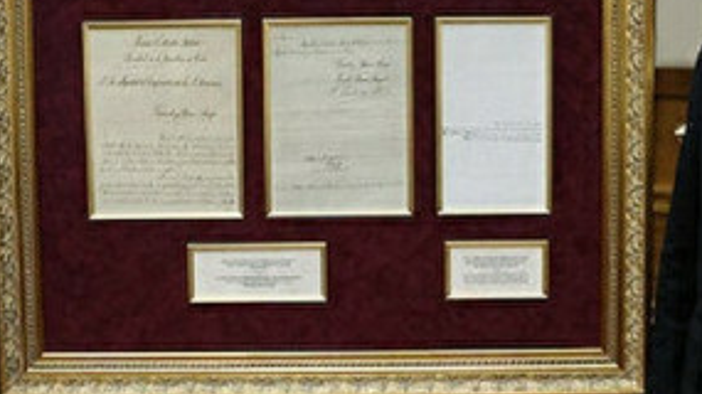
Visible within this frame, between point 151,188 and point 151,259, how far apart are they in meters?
0.09

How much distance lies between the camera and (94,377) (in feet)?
5.04

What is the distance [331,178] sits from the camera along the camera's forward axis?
1.52 m

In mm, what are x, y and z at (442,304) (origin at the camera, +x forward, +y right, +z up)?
(1534, 110, -129)

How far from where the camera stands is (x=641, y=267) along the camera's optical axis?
5.01 ft

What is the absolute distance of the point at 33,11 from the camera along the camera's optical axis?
58.6 inches

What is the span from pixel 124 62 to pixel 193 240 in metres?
0.23

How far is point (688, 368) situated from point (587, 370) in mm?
153

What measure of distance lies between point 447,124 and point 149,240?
1.26ft

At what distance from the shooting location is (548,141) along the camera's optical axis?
151 centimetres

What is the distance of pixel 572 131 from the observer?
151cm

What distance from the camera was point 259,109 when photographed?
1.51m

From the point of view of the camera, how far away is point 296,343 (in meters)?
1.54

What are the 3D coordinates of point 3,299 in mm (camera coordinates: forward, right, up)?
(1529, -421, -124)

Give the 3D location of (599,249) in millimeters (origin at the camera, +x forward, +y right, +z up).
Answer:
(1530, 298, -63)

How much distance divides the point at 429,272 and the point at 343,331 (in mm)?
126

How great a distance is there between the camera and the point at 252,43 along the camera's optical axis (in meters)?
1.50

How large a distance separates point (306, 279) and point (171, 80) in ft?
0.95
